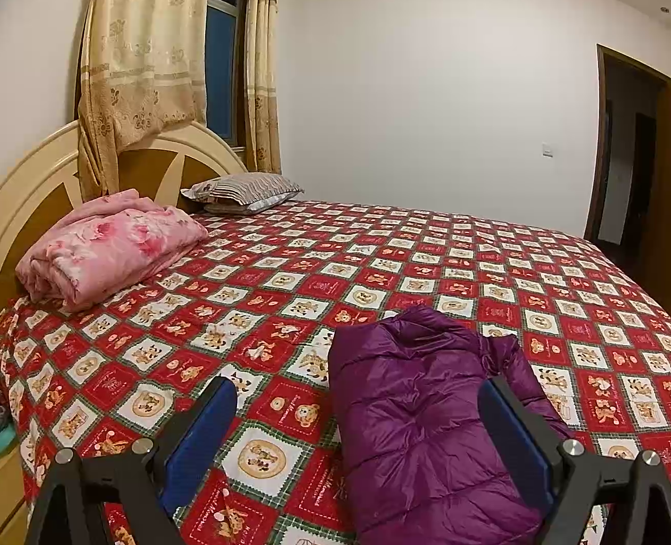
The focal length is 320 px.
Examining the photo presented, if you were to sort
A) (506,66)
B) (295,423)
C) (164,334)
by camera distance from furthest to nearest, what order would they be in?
(506,66) → (164,334) → (295,423)

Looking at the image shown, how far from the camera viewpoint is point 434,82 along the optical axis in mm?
1917

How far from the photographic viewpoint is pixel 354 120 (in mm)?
2187

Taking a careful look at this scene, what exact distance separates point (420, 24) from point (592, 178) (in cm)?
174.6

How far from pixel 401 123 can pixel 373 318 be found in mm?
1954

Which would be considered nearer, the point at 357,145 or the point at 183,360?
the point at 183,360

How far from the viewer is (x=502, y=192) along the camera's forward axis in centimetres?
205.0

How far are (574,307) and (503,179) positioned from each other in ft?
5.743

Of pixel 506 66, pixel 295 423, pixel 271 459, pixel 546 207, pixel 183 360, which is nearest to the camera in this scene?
pixel 271 459

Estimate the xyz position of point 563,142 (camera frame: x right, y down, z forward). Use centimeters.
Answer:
(166.5, -100.3, 175.7)

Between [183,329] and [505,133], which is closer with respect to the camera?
[183,329]

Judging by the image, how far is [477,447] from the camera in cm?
22.2

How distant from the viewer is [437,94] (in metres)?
1.945

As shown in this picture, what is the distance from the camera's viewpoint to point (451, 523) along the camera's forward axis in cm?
16.4

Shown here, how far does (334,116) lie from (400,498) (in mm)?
2436

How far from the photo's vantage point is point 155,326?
1.734 feet

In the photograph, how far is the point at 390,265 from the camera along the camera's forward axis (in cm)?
82.7

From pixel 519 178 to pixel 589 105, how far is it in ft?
2.990

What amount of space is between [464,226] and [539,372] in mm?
912

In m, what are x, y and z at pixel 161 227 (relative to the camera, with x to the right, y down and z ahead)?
(-0.498, -0.133, 0.802)

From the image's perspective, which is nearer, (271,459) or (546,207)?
(271,459)

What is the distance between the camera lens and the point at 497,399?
8.9 centimetres

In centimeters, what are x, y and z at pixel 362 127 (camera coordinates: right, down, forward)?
(18.6, -108.3, 218.9)
